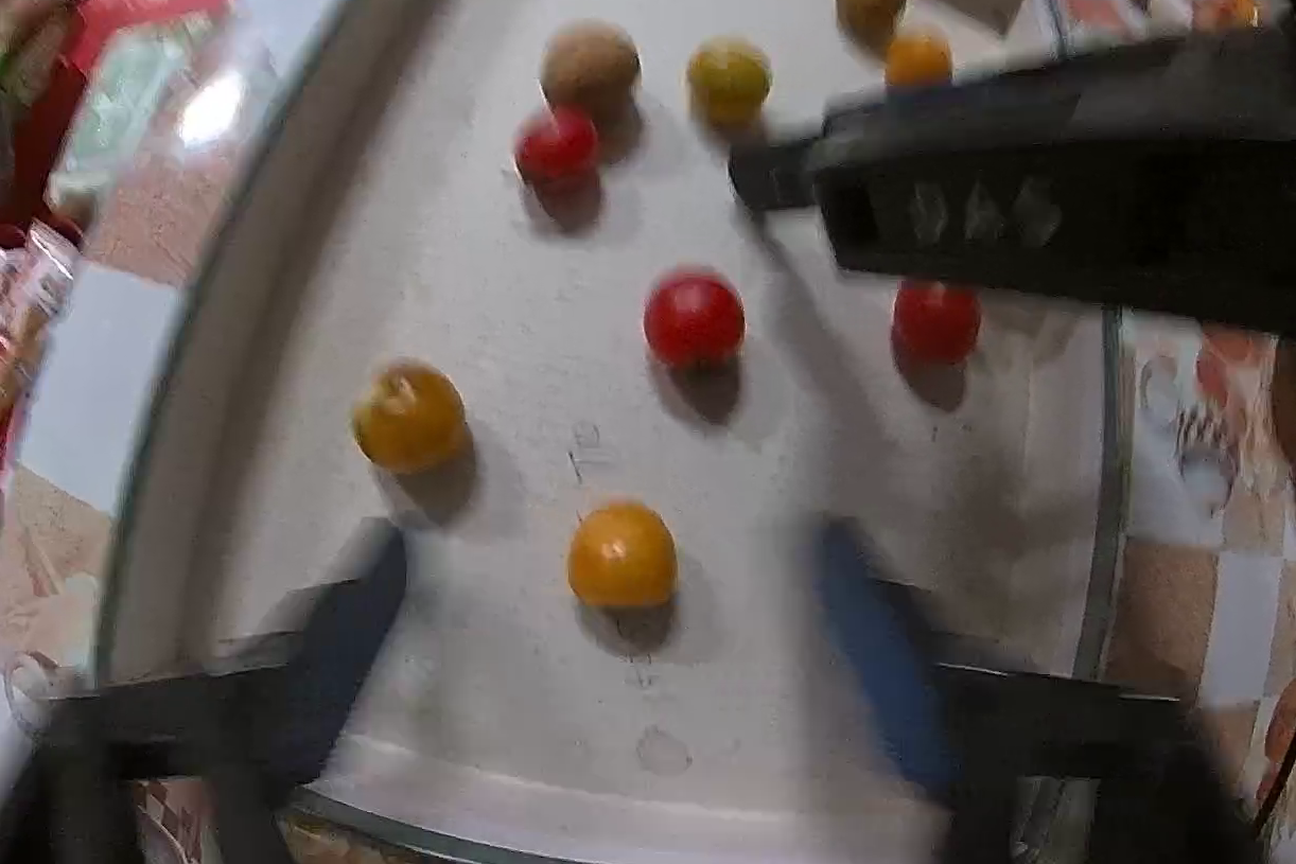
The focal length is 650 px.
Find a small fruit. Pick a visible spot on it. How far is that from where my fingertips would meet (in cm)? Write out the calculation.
Where the fingertips would meet: at (614, 522), depth ≈ 13.1 cm
Small fruit: at (623, 563), depth ≈ 11.7 cm
Forward = object depth - fingertip depth = 11.7 - 13.1 = -1.4 cm
Right of the fingertips ≈ 0.2 cm
Down from the fingertips ≈ 0.5 cm
Straight-line distance = √(forward² + right² + down²) = √((-1.4)² + 0.2² + 0.5²) = 1.5 cm
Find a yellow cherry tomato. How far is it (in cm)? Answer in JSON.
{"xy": [729, 75], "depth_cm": 15.1}
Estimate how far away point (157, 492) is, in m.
0.105
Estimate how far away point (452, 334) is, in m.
0.143
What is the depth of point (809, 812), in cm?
12.2
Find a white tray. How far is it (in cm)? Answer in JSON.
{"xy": [705, 755], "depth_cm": 12.4}
